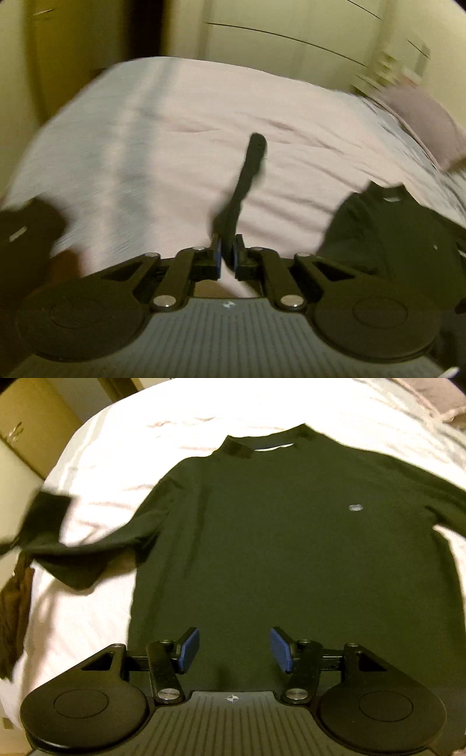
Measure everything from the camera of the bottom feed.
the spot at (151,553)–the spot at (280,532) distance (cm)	18.5
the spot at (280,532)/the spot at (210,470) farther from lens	spot at (210,470)
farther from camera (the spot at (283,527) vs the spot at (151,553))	spot at (151,553)
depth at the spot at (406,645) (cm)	17.2
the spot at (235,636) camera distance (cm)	22.8
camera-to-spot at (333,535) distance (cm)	24.2
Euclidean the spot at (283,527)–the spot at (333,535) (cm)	6.4
